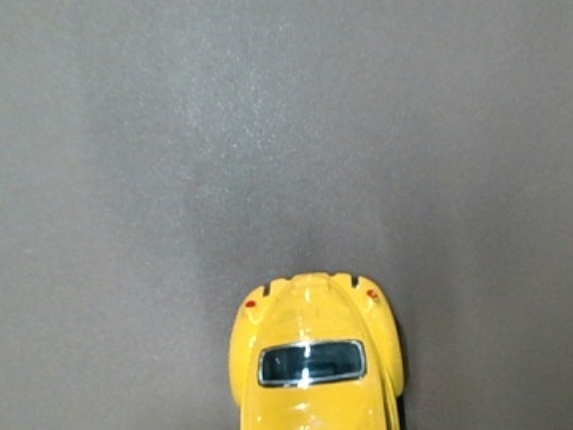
Of the spot at (338, 352) and the spot at (204, 349), the one in front from the camera's view is the spot at (338, 352).
The camera sees the spot at (258, 53) at a depth of 19 centimeters.
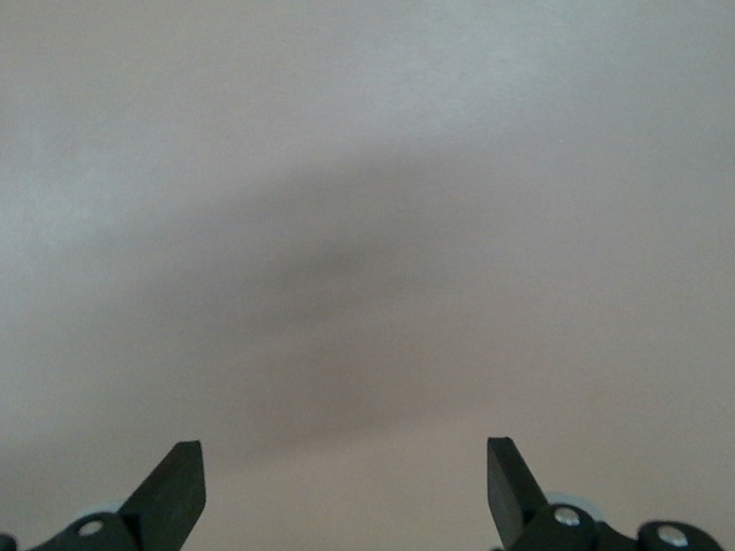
The camera sees the spot at (202, 117) at a depth of 50 centimeters.
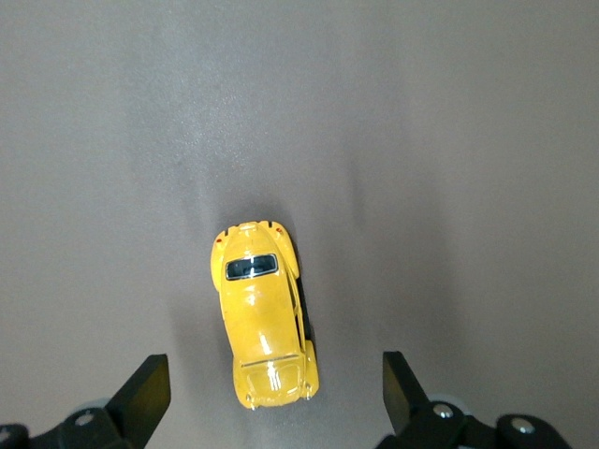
The camera sees the spot at (417, 250) at a depth of 22 centimeters.
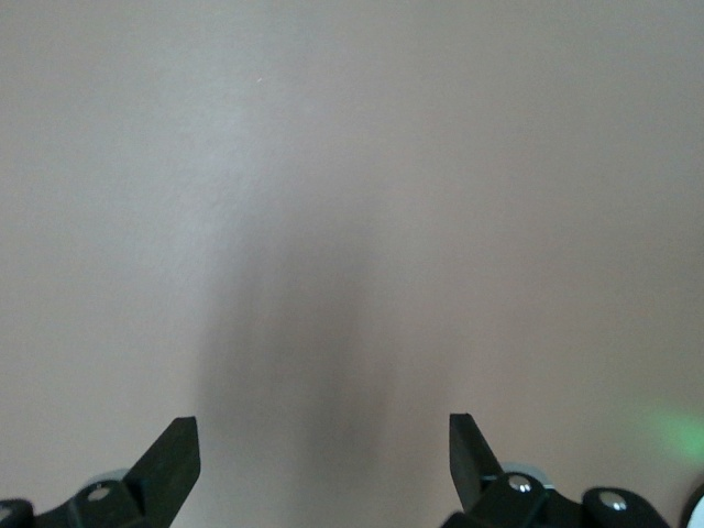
The camera sees the spot at (443, 499) at a depth of 44 centimeters.
